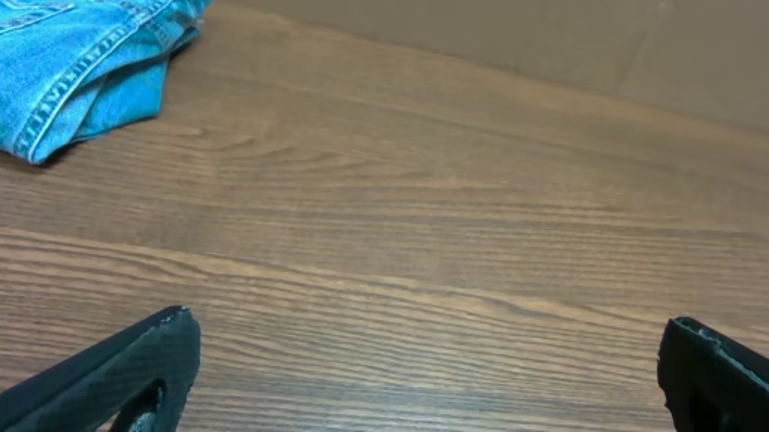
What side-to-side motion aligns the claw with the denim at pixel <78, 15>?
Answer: Left: 0.253 m.
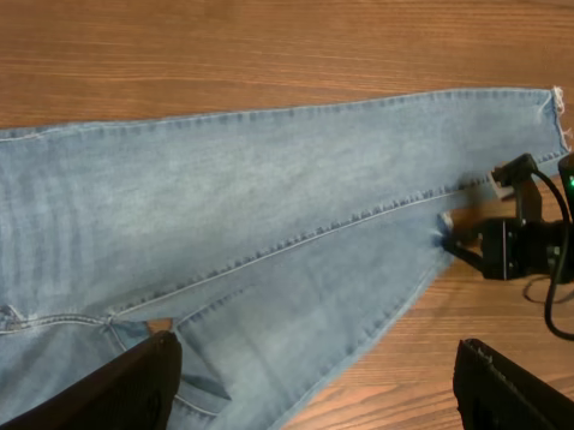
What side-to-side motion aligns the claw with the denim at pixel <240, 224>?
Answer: Left: 0.095 m.
